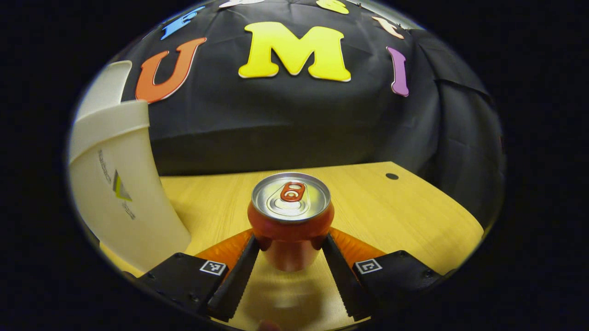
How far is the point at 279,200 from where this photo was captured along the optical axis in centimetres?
9.4

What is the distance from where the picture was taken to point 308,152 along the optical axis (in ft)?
1.592

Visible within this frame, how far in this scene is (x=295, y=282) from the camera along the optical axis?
166 mm

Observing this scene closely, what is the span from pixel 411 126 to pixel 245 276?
2.614 ft

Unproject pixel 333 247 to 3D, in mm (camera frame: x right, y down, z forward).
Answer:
(31, 68, 97)

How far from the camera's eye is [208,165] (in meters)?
0.448

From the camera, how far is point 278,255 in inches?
4.04

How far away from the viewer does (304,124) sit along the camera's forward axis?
0.435m

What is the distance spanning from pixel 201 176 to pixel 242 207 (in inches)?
10.19

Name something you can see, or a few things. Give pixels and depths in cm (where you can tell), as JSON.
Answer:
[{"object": "pop can", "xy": [291, 220], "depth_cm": 8.0}, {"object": "wooden desktop", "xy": [414, 216], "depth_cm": 28.2}, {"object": "white garbage bin", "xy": [119, 193]}]

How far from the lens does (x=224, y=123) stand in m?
0.390

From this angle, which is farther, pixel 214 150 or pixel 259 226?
pixel 214 150

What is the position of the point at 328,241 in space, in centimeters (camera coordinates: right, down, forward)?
(3.0, 6.8, 10.8)

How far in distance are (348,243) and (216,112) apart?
0.467 meters

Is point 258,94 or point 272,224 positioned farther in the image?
point 258,94

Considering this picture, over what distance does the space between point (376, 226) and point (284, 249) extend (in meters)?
0.280

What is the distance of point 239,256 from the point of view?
0.275ft

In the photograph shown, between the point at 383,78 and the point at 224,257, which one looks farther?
the point at 383,78
